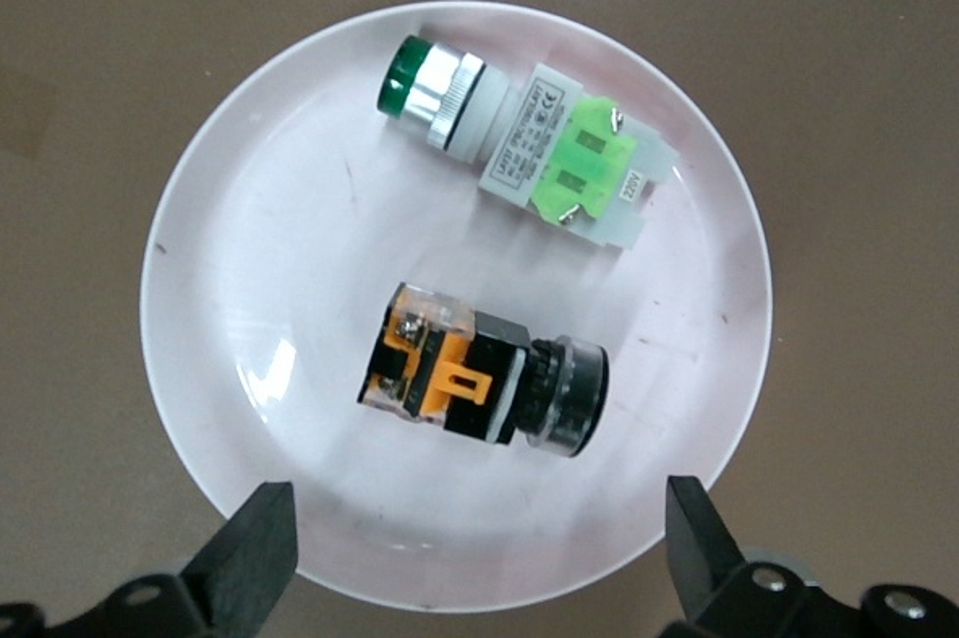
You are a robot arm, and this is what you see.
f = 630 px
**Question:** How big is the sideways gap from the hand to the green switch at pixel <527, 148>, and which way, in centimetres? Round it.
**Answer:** right: 1 centimetre

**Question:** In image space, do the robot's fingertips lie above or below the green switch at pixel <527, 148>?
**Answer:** below

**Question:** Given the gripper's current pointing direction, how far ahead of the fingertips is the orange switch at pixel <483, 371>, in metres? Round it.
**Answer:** about 0.01 metres

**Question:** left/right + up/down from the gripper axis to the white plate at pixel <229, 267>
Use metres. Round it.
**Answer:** left: 0.08 metres / up: 0.06 metres

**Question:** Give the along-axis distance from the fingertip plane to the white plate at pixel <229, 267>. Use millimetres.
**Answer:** about 32 millimetres

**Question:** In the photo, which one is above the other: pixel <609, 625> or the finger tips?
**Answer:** the finger tips

